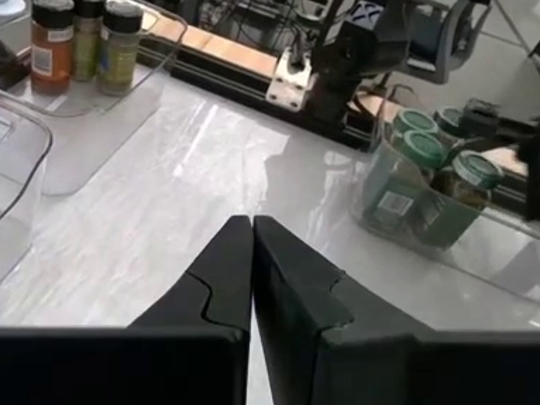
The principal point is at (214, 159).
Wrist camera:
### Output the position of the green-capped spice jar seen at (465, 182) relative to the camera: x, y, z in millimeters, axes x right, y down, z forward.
(240, 22, 430)

